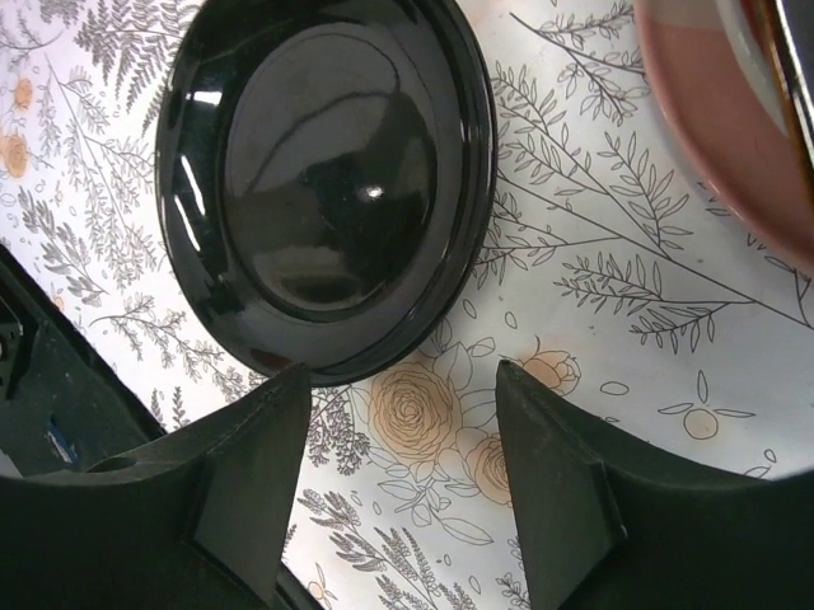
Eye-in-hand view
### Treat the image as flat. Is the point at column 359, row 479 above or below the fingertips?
Below

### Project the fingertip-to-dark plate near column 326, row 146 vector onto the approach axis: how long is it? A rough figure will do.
Approximately 75 millimeters

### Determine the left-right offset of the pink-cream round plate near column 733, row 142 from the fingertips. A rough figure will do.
85 millimeters right

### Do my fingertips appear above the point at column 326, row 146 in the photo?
No

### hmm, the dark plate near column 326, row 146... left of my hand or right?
Left

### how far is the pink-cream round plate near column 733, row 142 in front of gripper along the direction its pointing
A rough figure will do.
Approximately 33 millimeters

